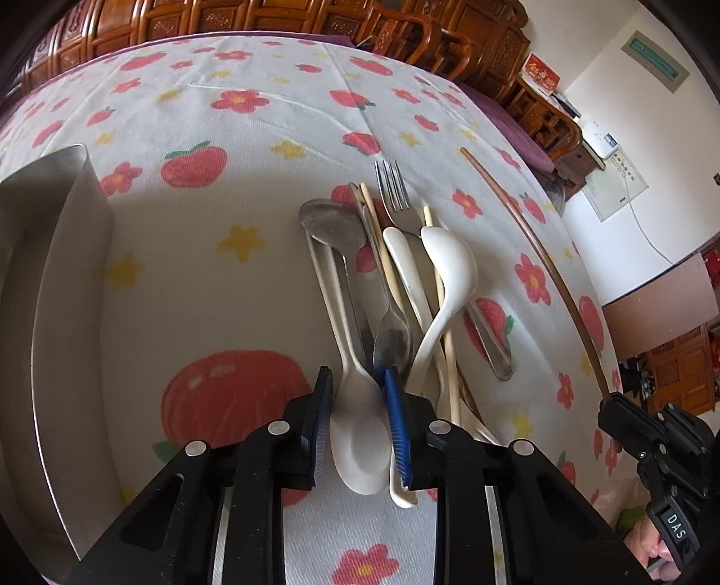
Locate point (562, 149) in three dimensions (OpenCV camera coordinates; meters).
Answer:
(0.877, -0.680, 0.809)

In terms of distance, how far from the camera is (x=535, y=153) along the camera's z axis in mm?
759

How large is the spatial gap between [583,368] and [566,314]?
0.205 feet

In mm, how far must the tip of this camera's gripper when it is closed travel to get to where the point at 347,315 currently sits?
32

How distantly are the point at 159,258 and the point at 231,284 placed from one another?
0.155 ft

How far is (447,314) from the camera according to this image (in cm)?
14.6

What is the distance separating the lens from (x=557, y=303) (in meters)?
0.235

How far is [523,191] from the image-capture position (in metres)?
0.312

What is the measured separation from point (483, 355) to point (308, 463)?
142 millimetres

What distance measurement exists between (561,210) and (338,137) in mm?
1740

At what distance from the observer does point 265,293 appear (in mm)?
136

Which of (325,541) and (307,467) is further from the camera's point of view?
(325,541)

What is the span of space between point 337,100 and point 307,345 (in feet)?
0.869

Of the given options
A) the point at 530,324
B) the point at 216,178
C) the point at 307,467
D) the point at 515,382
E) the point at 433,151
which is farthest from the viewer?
the point at 433,151

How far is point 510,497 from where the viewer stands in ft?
0.178

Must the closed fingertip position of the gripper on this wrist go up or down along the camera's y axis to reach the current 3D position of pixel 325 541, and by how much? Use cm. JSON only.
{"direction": "down", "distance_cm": 7.8}

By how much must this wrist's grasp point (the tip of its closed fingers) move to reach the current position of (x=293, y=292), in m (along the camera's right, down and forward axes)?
(-0.034, -0.042, 0.011)

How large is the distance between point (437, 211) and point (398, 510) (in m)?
0.212

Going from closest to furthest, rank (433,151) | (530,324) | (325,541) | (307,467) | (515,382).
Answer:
(307,467) < (325,541) < (515,382) < (530,324) < (433,151)

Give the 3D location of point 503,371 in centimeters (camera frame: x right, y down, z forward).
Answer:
(10.0, 4.5, 17.1)

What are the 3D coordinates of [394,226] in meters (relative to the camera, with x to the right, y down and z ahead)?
(0.024, -0.055, 0.184)

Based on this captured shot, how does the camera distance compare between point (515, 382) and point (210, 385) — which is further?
point (515, 382)

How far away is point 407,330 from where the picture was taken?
14.5 cm

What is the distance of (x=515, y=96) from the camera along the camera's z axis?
0.932 metres

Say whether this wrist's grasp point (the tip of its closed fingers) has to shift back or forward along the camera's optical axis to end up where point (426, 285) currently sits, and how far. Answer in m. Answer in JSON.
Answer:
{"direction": "forward", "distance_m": 0.042}

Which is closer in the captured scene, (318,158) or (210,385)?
(210,385)

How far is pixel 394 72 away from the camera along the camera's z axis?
35.5 cm
